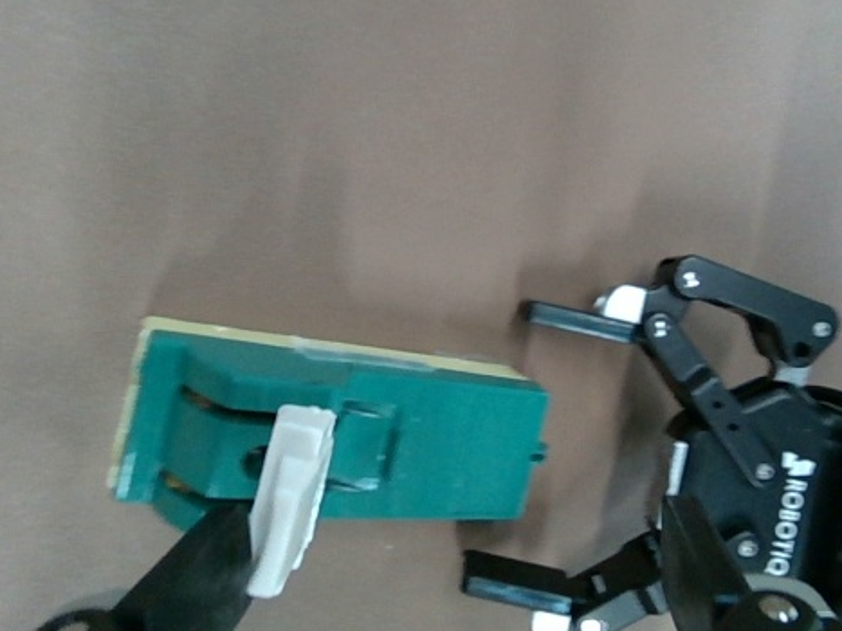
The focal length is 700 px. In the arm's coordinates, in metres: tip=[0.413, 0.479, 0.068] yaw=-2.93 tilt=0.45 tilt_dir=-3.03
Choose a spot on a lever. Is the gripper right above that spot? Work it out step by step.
Lever: at (292, 516)
Going straight down, the gripper lands at: (406, 448)
Error right in the image ≈ -0.038 m
Error up in the image ≈ 0.010 m (as if seen from straight overhead; perspective puts the point's pixel below the landing spot)
Image right, in the arm's axes = (cos(yaw), sin(yaw)) = (cos(-2.93), sin(-2.93)) = (-0.978, -0.210)
Image up, in the arm's axes = (-sin(yaw), cos(yaw)) = (0.210, -0.978)
Move = error right × image right + error up × image up = -0.038 × (-0.978, -0.210) + 0.010 × (0.210, -0.978) = (0.039, -0.002) m
Target = tip + move = (0.413, 0.479) + (0.039, -0.002) = (0.452, 0.477) m
Length of the move = √(0.039² + (-0.002)²) = 0.039 m
Lined up (within 0.02 m)? 0.039 ≥ 0.02, so no
